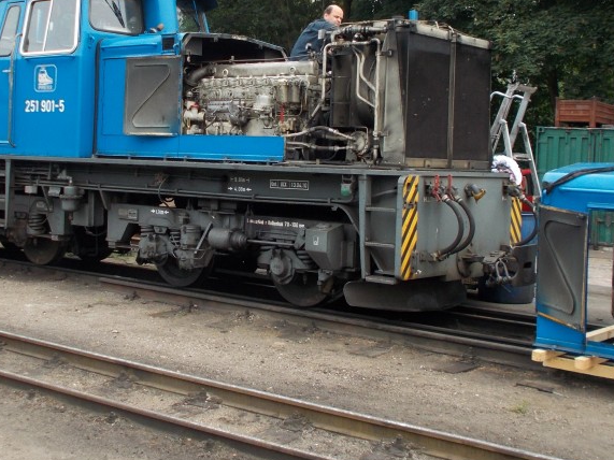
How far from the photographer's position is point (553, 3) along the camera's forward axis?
70.1 feet

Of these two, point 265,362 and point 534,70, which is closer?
point 265,362

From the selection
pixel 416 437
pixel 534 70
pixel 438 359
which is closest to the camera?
pixel 416 437

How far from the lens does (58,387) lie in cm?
630

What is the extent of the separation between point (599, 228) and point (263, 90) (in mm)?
9514

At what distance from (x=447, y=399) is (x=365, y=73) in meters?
3.34

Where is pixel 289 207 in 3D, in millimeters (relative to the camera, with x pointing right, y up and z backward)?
(-189, 244, -8938)

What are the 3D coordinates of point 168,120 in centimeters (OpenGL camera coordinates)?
(-158, 124, -934)

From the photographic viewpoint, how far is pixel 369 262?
813 centimetres

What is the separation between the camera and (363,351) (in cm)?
792

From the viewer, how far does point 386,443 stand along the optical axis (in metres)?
5.58

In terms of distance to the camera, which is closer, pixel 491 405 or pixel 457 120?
pixel 491 405

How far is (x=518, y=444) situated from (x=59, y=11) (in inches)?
300

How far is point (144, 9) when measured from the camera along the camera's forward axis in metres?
10.4

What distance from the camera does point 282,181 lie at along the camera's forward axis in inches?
338

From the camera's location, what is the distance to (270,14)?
29039 mm

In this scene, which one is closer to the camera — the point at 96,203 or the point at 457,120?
the point at 457,120

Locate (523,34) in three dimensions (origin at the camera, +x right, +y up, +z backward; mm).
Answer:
(5308, 4816, -20479)

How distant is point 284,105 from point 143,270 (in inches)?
172

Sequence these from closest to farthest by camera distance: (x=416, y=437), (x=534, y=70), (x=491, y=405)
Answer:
(x=416, y=437) → (x=491, y=405) → (x=534, y=70)

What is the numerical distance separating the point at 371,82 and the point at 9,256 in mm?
7010

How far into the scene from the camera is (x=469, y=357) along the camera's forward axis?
306 inches

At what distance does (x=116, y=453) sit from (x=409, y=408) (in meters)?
2.18
